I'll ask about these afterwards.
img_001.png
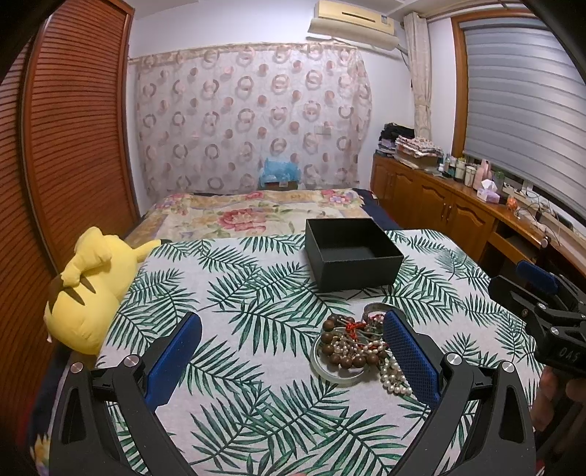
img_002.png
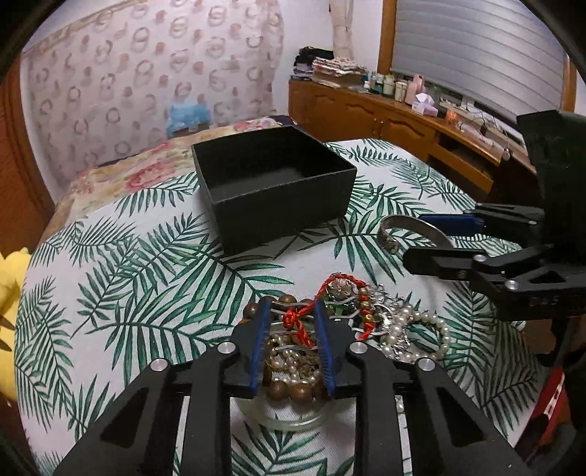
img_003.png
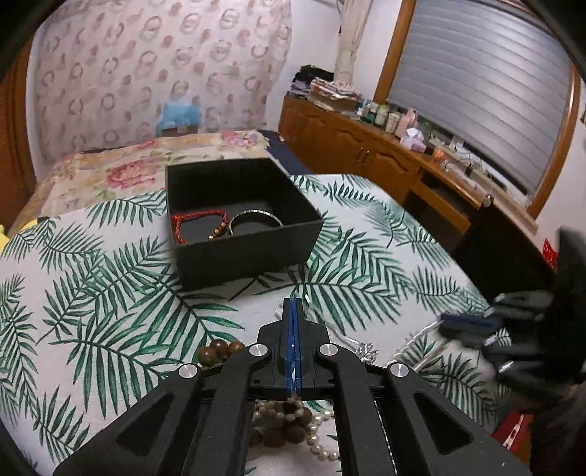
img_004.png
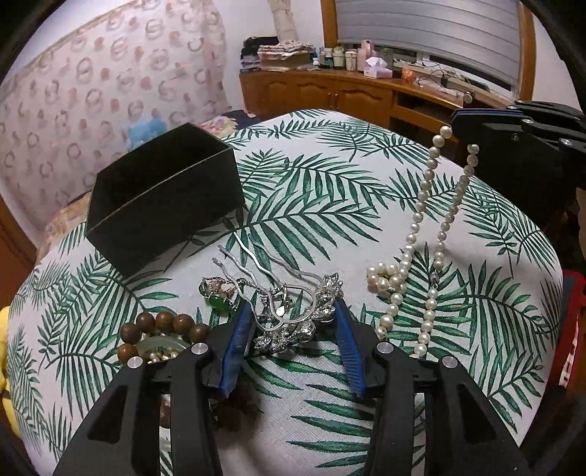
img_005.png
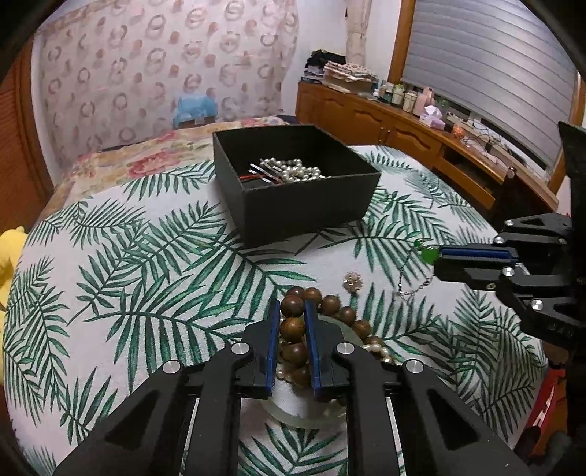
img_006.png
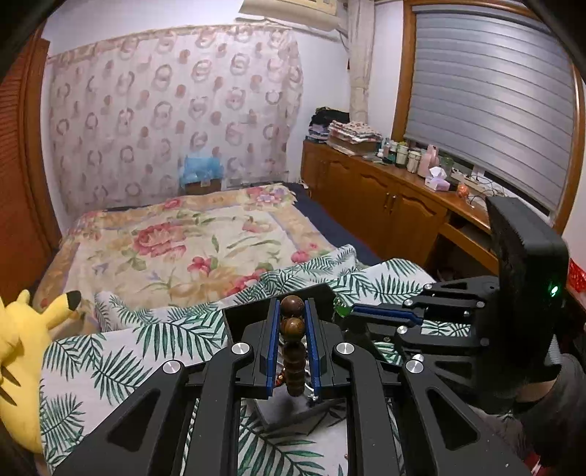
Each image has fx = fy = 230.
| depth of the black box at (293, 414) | 0.5ft |
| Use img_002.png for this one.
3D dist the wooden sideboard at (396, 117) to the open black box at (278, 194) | 4.3ft |
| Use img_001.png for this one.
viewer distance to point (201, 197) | 4.6ft |
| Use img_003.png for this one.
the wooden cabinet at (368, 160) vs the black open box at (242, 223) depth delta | 3.4ft |
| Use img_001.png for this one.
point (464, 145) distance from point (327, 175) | 4.5ft |
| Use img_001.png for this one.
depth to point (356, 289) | 1.1ft |
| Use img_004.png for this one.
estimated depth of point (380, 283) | 0.4ft |
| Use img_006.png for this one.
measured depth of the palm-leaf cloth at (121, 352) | 0.7ft |
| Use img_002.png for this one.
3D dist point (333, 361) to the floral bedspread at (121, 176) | 4.1ft |
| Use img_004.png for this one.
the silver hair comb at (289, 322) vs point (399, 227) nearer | The silver hair comb at (289, 322) |
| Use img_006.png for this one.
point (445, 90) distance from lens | 3.5ft |
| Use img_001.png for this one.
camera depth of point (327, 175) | 7.0ft |
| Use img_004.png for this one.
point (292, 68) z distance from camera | 4.1ft |
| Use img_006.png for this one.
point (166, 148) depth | 4.9ft |
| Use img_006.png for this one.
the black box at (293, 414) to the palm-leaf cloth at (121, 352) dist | 0.7ft |
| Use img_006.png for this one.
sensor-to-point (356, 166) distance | 5.0ft |
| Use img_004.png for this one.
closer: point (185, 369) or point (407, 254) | Point (185, 369) |
